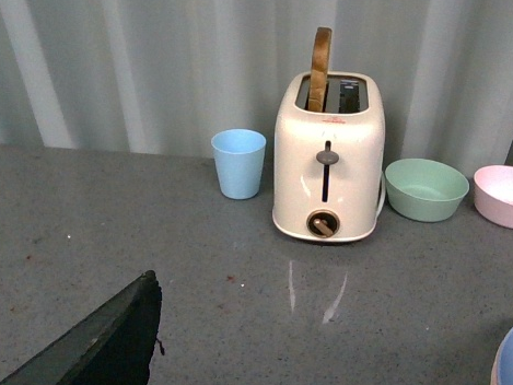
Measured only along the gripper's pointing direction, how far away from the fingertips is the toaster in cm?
Approx. 34.2 cm.

